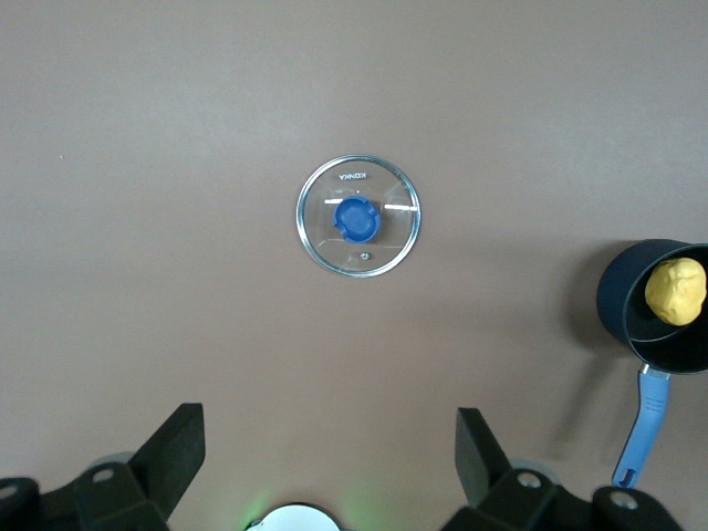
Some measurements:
Quick one: the lid narrower than 29 cm? (yes/no)
Answer: yes
If someone slid the lid over to the pot at pixel (625, 299), would it travel up or down in the frame?
Answer: down
What displacement of the potato at pixel (677, 292), in camera-frame left/right, up/down and forward/back, would make it coincide with the lid at pixel (358, 216)? (in centimeters)
Answer: left: 41.3 cm, then up: 9.8 cm, then forward: 0.2 cm
